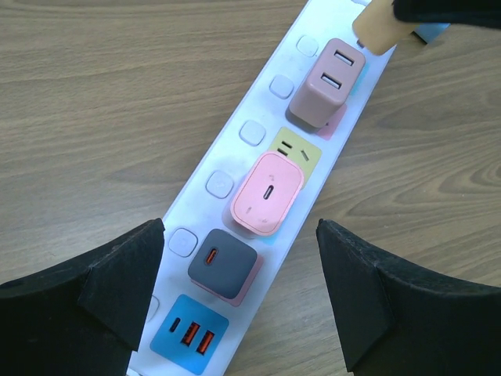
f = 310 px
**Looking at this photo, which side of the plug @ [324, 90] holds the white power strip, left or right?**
Left.

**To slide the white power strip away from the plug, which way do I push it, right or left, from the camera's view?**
Left.

